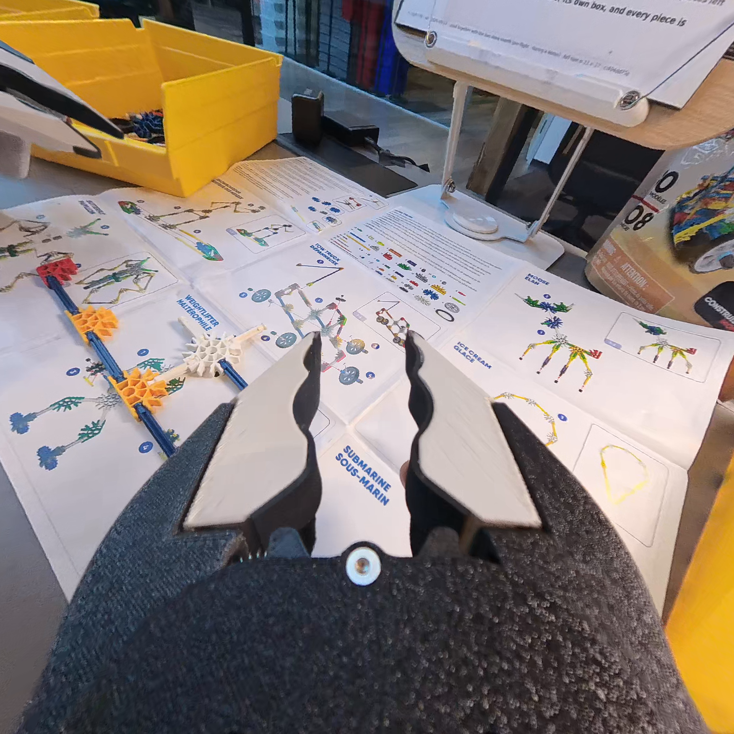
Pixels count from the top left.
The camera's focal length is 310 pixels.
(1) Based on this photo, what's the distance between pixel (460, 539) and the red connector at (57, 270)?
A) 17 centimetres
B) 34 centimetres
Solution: B)
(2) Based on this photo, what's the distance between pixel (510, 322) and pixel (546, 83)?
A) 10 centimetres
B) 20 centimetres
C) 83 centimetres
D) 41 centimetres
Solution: B)
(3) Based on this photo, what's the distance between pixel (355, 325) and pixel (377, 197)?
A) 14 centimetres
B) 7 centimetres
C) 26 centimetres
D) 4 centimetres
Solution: C)
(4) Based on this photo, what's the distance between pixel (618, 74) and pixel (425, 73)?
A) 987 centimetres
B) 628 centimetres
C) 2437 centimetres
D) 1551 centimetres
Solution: B)
